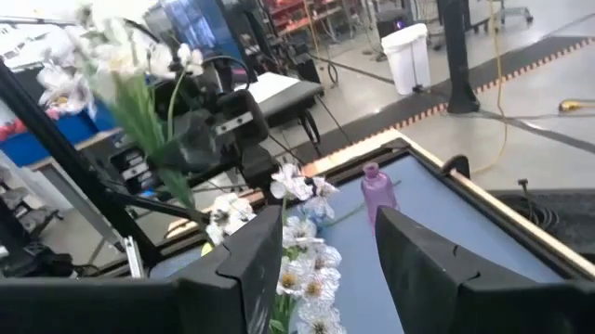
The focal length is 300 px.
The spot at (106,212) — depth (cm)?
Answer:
69.5 cm.
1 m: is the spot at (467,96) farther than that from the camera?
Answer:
Yes.
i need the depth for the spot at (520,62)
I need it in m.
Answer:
2.968 m.
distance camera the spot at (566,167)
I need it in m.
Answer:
1.680 m.
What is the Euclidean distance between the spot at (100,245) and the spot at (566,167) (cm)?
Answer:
369.2 cm.
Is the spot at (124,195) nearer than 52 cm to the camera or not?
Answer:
No.
